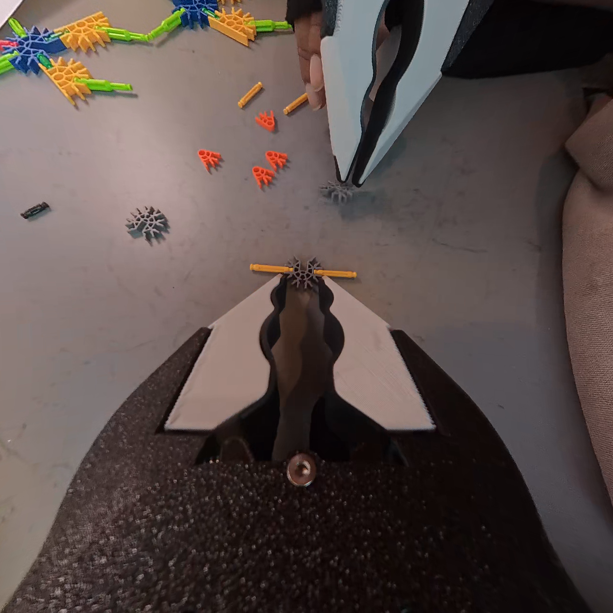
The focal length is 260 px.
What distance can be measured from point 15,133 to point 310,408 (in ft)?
0.86

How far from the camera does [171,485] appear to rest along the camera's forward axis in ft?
0.16

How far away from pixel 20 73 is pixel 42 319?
0.19 m

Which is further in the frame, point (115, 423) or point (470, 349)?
point (470, 349)

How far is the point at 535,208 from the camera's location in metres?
0.18

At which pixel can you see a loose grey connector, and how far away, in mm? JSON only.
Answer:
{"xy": [147, 223], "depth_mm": 157}

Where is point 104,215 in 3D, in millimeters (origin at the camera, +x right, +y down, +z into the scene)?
(-126, -57, 160)

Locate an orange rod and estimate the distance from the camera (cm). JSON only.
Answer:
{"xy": [265, 267], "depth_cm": 15.4}

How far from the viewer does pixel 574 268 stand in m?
0.15

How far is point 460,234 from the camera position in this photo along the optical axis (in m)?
0.17

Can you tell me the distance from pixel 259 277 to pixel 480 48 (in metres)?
0.24

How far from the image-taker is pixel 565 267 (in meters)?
0.16

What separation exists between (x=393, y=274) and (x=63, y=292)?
0.19m

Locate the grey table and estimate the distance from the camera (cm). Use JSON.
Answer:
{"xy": [431, 282], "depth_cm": 16.0}

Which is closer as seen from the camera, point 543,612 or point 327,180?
point 543,612

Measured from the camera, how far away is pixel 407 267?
0.16m

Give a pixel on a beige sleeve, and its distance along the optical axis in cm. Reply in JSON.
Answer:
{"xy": [587, 232], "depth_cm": 15.3}

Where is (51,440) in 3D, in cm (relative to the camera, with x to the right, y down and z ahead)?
(-12.6, 6.6, 12.7)

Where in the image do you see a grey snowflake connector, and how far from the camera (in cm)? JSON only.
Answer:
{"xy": [303, 272], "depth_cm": 15.5}

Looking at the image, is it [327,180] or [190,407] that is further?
[327,180]

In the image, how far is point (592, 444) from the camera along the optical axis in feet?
0.45

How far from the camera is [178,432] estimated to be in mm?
63
